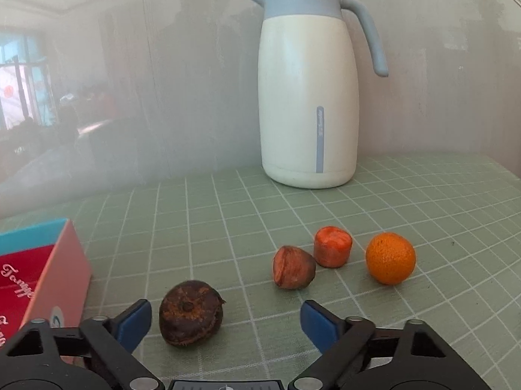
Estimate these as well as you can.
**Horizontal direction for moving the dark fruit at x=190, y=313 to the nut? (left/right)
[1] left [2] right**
2

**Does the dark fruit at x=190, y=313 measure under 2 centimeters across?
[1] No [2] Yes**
1

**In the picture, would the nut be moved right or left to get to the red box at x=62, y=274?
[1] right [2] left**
2

